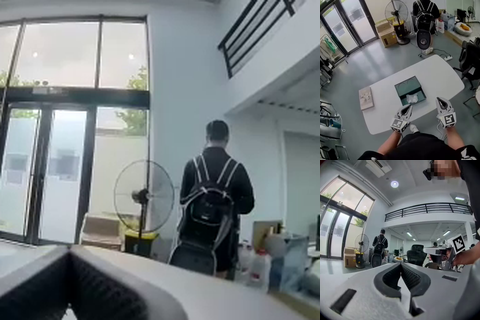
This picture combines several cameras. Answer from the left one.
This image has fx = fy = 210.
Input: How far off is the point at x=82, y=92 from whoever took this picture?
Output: Roughly 3.33 meters.
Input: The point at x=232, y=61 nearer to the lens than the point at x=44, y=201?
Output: No
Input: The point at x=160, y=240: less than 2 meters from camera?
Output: No
